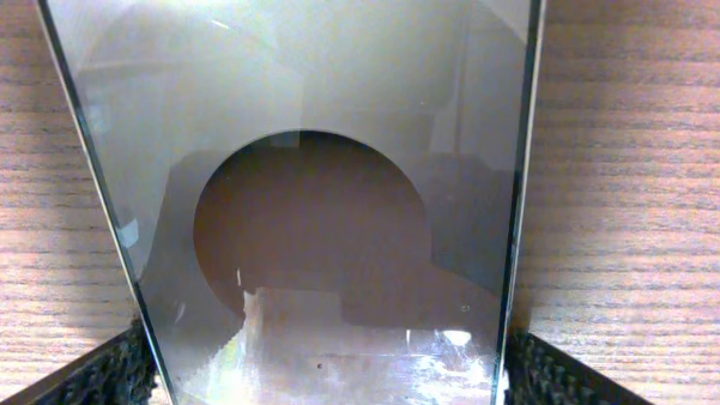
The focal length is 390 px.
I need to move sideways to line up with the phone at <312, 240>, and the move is 0.4 cm to the left.
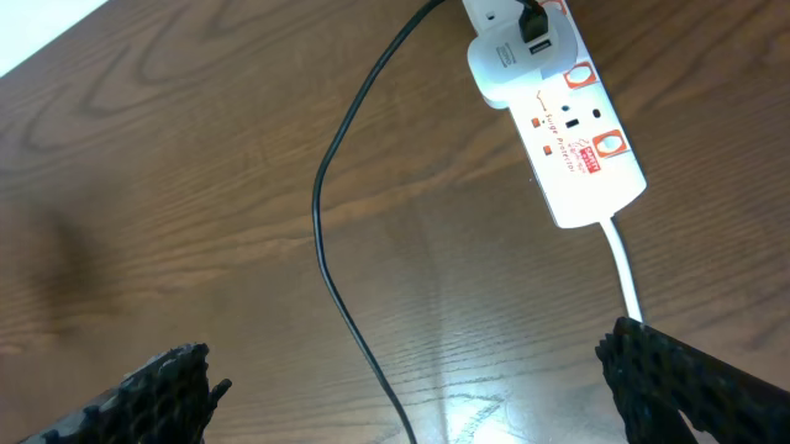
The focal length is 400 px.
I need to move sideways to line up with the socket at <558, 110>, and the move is 11.9 cm to the right.
